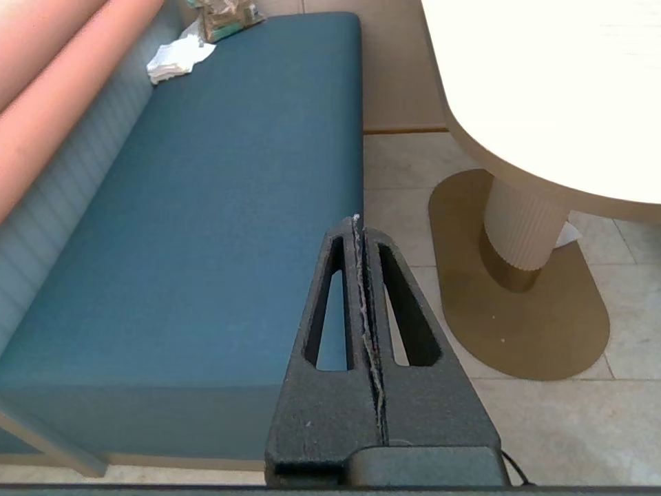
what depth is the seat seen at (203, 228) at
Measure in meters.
0.727 metres
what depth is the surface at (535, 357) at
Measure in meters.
1.033 metres
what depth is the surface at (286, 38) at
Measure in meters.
1.208 metres
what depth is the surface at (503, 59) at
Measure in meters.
0.474 metres
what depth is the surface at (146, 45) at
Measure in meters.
1.106 metres
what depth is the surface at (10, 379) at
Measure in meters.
0.569 metres
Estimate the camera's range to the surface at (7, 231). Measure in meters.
0.614 metres
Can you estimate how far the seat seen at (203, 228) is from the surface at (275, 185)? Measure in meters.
0.147 metres
